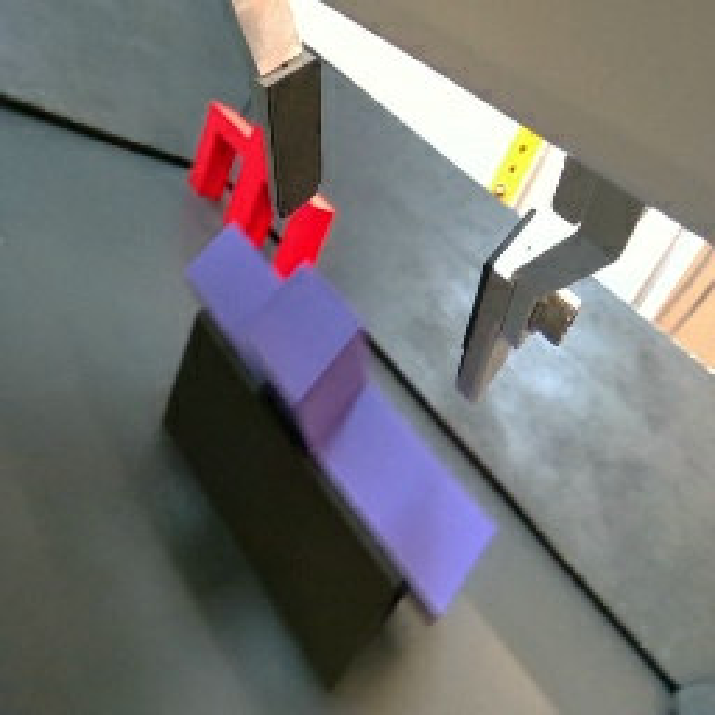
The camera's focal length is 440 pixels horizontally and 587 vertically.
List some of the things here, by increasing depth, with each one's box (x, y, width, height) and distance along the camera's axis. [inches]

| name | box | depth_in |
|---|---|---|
| black rectangular block | [254, 50, 67, 168] | 5.4 |
| purple plastic block | [246, 268, 120, 182] | 5.7 |
| purple plastic block | [316, 385, 178, 232] | 6.1 |
| black rectangular block | [165, 313, 240, 374] | 6.5 |
| purple plastic block | [187, 226, 92, 126] | 7.8 |
| red plastic block | [190, 103, 145, 174] | 16.5 |
| yellow perforated strip | [492, 128, 50, 76] | 20.1 |

